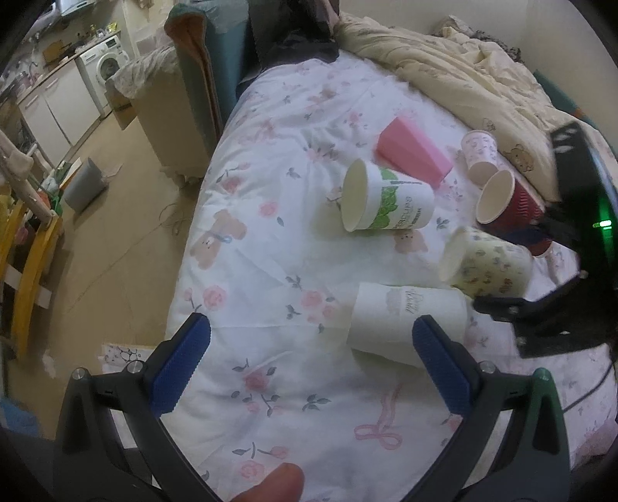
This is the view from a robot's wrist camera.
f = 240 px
Input: Need to know the nearer one: the surface at 323,396 or the surface at 313,317.
Output: surface at 323,396
Input: What is the range offset of the surface at 246,117 behind the quilt seen at 270,270 (inches)? No need to be exact.
Output: 4
Input: What is the distance between the camera and the surface at 328,370 (inches)? No need to be exact.
Output: 7
Input: camera to the surface at 326,337 distance pls
Report lengths in inches. No need to be exact.
Output: 8
Input: Please tell me whether the surface at 238,344 or the surface at 115,190 is farther from the camera.
Output: surface at 115,190
Input: I want to know how far the quilt seen at 270,270 is from the surface at 323,396. Report lengths in inches. No need to be exact.
Output: 5
